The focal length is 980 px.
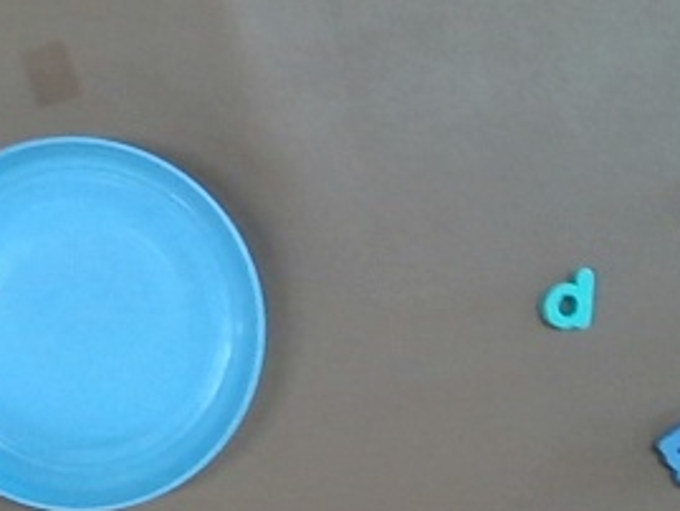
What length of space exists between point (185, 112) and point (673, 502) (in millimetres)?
345

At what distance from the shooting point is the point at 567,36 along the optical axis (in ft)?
1.811

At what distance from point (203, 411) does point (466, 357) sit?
0.146 metres

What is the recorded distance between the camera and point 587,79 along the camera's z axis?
555mm

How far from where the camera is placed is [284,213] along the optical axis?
0.534 m

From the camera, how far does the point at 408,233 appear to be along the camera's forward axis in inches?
21.41

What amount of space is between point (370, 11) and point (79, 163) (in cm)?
16.9

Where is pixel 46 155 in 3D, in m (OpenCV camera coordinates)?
(-0.150, -0.052, 0.497)

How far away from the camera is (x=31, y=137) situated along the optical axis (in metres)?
0.513

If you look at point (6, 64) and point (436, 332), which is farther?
point (436, 332)

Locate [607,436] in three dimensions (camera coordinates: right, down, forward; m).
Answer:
(0.146, 0.101, 0.564)

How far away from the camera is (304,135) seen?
1.752 ft

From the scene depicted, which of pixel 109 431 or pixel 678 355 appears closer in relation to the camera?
pixel 109 431

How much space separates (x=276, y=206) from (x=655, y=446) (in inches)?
9.77

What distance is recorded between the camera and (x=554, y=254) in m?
0.556

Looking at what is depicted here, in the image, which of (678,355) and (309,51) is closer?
(309,51)

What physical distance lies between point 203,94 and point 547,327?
22.3cm

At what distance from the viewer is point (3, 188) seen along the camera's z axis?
499 millimetres

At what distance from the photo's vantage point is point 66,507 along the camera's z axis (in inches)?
19.70

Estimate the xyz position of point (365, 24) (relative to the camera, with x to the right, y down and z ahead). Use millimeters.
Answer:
(10, -117, 537)

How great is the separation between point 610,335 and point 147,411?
10.03 inches
